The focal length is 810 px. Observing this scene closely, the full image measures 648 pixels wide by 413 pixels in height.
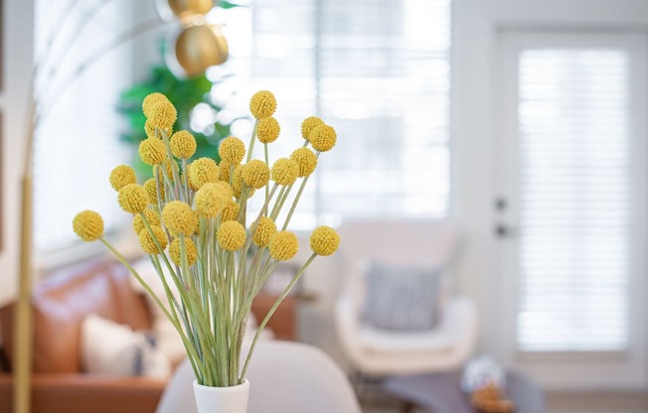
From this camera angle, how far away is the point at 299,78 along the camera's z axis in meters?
4.93

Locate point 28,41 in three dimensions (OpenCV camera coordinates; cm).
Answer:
(-113, -63, 310)

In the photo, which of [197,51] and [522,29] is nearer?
[197,51]

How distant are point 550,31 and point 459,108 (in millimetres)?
731

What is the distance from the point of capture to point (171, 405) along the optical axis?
140cm

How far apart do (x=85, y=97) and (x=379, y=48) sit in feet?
6.08

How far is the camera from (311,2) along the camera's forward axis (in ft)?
16.1

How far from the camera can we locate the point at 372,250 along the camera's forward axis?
4.69 m

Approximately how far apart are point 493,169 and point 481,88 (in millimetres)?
493

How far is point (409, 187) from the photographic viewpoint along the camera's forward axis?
16.3 feet

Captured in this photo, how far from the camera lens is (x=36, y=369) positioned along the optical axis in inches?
102

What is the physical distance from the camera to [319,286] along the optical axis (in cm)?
491

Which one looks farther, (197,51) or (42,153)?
(42,153)

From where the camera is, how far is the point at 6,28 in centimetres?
297

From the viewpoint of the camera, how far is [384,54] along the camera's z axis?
4.95 meters

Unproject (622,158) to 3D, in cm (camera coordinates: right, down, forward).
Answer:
(181, -29, 492)

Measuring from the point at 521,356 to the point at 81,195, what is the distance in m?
2.73

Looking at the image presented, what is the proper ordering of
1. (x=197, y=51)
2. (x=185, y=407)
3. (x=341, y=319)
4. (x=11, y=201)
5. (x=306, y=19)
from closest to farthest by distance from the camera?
(x=185, y=407)
(x=197, y=51)
(x=11, y=201)
(x=341, y=319)
(x=306, y=19)

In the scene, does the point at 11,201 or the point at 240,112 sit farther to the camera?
the point at 240,112

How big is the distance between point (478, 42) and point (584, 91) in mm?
722

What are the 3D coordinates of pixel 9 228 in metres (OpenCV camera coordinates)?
(-1.16, 0.08, 3.01)

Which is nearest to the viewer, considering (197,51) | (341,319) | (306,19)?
(197,51)

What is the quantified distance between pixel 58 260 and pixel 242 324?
2.72 metres
